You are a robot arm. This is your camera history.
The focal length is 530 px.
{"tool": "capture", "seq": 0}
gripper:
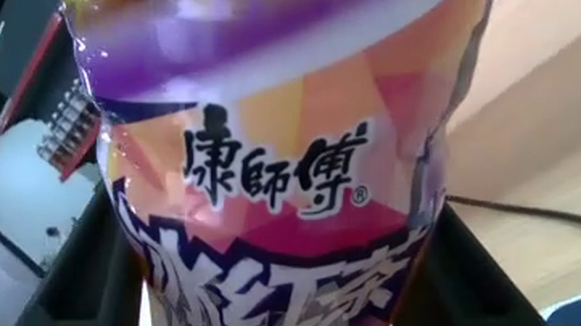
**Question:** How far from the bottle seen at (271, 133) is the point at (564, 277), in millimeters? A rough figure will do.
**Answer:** My estimate is 327 millimeters.

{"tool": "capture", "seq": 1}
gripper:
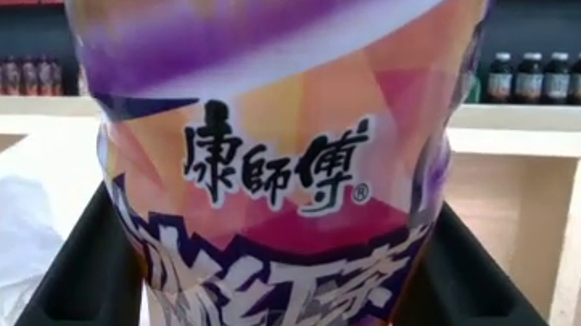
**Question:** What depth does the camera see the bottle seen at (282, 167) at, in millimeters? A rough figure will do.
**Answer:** I'd estimate 69 millimeters.

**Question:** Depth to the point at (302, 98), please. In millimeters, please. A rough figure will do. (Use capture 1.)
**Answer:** That's 65 millimeters.

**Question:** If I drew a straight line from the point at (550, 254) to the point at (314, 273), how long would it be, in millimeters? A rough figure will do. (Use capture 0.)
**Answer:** About 326 millimeters, straight-line.

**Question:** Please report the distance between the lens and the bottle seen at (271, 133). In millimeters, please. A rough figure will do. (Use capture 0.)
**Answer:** That's 66 millimeters.

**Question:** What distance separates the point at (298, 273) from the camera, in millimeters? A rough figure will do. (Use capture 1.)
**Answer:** Close to 79 millimeters.

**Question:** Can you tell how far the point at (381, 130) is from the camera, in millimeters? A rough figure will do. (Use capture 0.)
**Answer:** Roughly 70 millimeters.

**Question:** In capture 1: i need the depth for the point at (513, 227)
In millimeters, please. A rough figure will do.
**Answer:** Around 564 millimeters.

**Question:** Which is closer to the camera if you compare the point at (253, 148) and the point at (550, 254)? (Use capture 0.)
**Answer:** The point at (253, 148) is closest.

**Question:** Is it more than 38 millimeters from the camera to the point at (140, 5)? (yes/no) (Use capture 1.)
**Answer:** Yes

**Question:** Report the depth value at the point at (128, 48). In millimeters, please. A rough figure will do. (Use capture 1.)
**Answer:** Estimated at 63 millimeters.

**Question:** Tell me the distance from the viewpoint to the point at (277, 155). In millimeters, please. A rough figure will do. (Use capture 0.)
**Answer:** The camera is 68 millimeters from the point at (277, 155).

